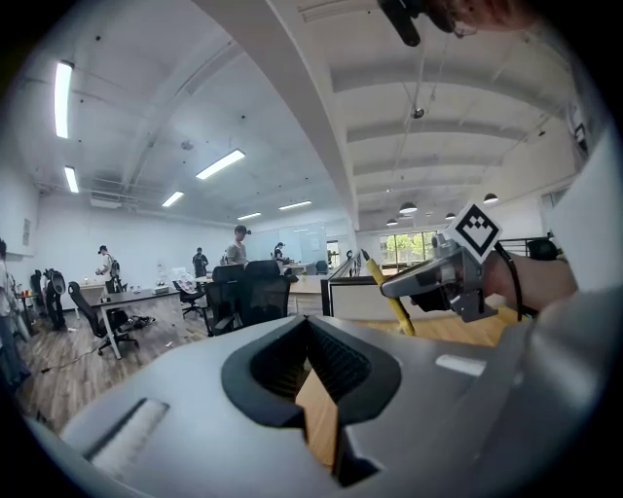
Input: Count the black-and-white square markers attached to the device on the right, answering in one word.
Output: One
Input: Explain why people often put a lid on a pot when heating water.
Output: A lid traps heat and steam, so the water boils faster and uses less energy.
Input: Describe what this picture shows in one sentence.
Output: A fisheye view from a gripper shows a bright, white-walled workspace with desks, office chairs and several people in the background, and a hand-worn device holding a yellow stick-like object on the right.
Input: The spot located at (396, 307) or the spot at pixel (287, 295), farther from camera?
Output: Probably the spot at pixel (287, 295).
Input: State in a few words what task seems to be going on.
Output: Holding a yellow, pen-like object with a gripper
